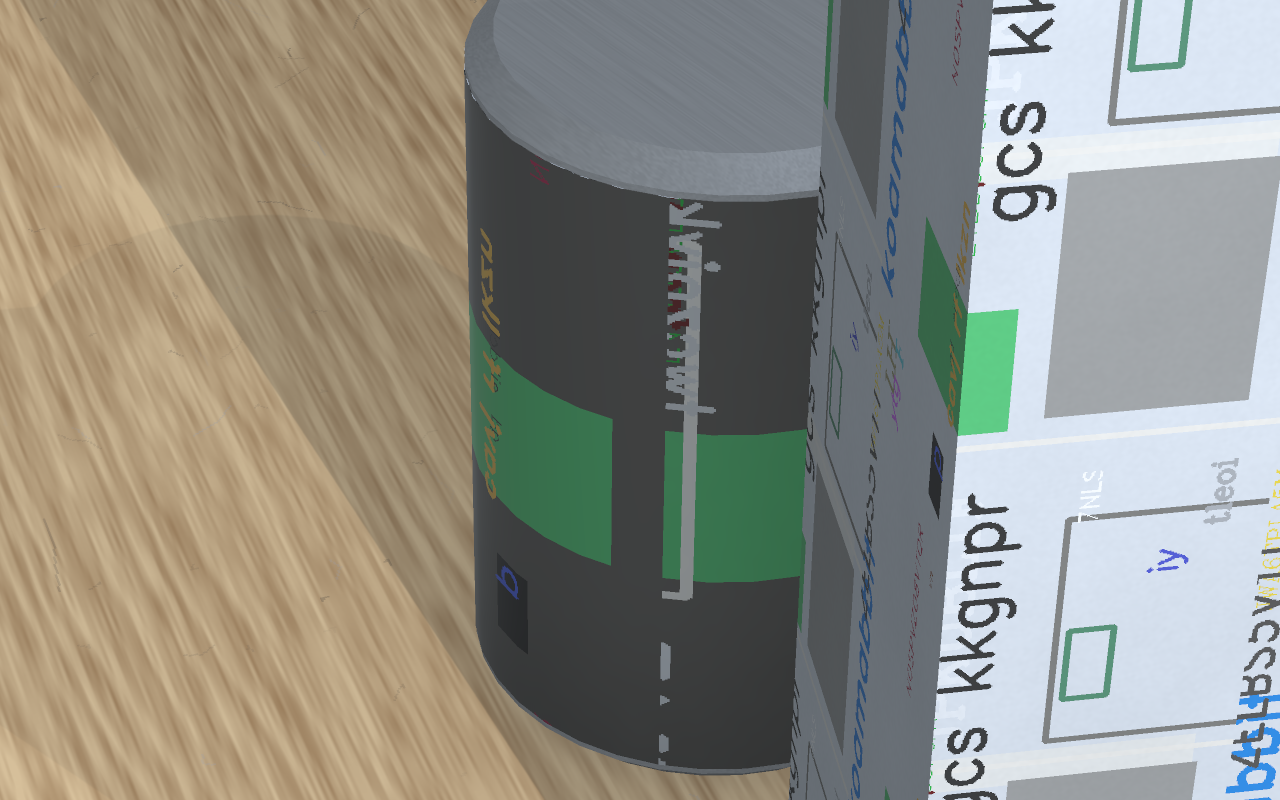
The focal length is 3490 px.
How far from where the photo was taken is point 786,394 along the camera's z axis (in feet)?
1.57

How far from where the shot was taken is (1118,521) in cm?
37.0

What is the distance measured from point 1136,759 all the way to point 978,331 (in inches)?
2.56

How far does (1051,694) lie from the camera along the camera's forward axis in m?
0.38

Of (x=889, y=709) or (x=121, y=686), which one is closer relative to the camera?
(x=889, y=709)

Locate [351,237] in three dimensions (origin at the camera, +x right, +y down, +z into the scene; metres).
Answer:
(-0.053, -0.030, 0.641)

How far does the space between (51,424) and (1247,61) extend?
0.993 feet

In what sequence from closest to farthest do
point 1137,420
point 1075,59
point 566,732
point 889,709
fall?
point 1075,59 → point 1137,420 → point 889,709 → point 566,732

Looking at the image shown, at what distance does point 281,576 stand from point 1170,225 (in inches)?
9.61

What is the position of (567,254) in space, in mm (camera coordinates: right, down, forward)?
(-10, -20, 472)

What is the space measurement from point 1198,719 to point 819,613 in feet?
0.23

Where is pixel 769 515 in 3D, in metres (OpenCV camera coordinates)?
(0.018, 0.016, 0.490)

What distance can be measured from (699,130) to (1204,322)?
12.1 cm

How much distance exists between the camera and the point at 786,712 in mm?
513

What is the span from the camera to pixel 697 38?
483 mm

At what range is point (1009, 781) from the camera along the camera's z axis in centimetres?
39.0

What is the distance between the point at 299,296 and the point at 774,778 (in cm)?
15.0

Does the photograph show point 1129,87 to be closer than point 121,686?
Yes

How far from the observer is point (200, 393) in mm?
601

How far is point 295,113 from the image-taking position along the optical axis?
67.6cm

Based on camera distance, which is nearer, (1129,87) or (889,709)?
(1129,87)

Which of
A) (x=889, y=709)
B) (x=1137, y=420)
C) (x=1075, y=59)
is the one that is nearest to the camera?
(x=1075, y=59)

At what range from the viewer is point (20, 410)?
596mm
